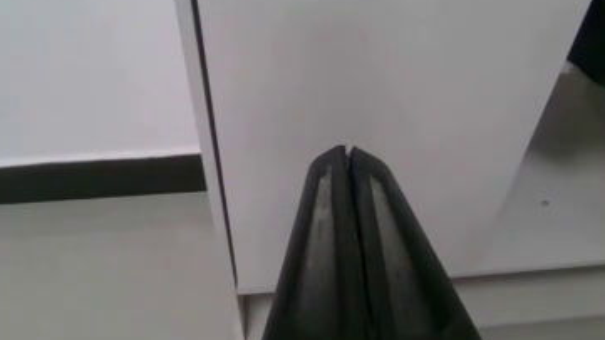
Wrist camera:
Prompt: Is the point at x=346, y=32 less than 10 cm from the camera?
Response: no

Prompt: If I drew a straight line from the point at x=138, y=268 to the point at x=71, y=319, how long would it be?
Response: approx. 82 mm

